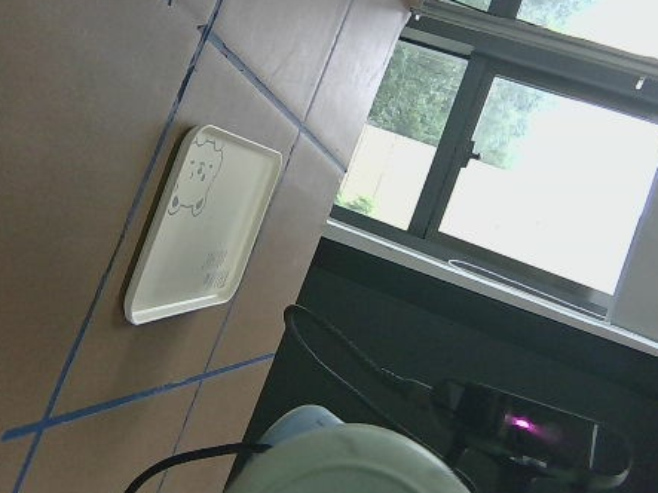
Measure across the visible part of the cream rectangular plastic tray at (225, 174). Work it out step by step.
True size ≈ 22.3 cm
Edge pixels: (173, 314), (238, 136)
Apparent size = √((238 - 173)² + (314 - 136)²) = 189 px
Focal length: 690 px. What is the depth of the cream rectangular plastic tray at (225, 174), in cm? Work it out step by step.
Distance = focal length × true size / apparent size = 690 × 22.3 / 189 = 81.4 cm
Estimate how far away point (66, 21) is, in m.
0.48
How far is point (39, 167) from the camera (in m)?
0.50
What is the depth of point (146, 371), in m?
0.81
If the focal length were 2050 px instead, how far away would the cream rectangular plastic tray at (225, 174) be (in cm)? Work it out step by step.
Distance = focal length × true size / apparent size = 2050 × 22.3 / 189 = 241.9 cm
